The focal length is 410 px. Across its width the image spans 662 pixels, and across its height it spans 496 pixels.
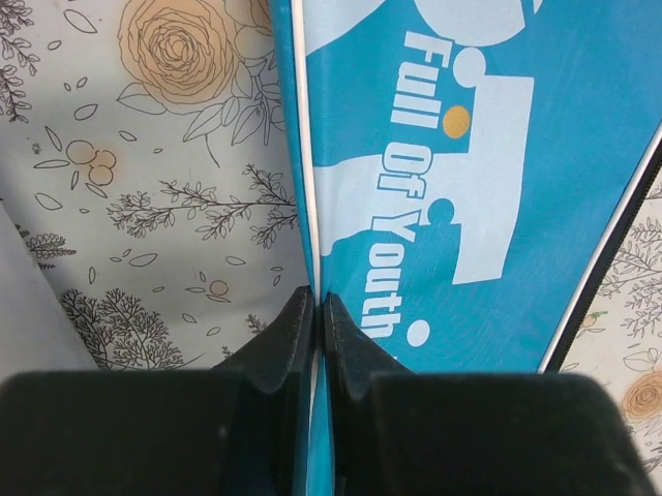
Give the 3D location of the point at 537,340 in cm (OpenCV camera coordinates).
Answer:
(10.6, 4.4, 19.9)

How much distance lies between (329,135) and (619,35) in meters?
0.120

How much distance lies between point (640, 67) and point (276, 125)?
0.144 m

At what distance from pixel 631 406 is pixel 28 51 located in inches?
6.84

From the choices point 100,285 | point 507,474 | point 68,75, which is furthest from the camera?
point 100,285

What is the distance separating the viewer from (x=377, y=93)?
0.459 ft

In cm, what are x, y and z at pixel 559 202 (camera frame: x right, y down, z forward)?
(10.1, -2.1, 17.3)

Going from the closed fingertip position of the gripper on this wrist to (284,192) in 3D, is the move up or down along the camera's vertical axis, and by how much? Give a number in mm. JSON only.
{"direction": "up", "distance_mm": 42}

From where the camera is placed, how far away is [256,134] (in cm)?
15.3

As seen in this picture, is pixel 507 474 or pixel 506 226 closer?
pixel 507 474

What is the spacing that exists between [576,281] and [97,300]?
0.705 feet

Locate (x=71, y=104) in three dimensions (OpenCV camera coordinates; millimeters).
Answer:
(-86, -51, 138)

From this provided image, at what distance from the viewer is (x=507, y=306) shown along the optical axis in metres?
0.186

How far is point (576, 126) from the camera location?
16.2cm

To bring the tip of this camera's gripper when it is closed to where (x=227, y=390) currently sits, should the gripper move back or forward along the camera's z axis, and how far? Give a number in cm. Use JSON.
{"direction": "back", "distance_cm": 11.0}

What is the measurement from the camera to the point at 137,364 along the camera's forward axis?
0.586 feet

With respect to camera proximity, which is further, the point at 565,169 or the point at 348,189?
the point at 565,169

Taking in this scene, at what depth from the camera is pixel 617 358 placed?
9.33 inches

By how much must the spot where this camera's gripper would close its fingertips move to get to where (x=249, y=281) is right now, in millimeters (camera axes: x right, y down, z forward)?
(-30, -5, 25)

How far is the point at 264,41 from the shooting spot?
14.2 centimetres

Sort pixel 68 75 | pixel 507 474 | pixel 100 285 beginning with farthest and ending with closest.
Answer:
1. pixel 100 285
2. pixel 68 75
3. pixel 507 474

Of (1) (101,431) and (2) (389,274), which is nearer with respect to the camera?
(1) (101,431)

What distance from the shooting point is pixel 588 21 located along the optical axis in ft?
0.489

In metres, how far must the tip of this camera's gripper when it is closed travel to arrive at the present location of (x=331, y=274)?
0.011

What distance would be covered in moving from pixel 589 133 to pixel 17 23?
0.210 metres

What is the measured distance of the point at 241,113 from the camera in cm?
14.9

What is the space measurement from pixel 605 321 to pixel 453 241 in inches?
4.94
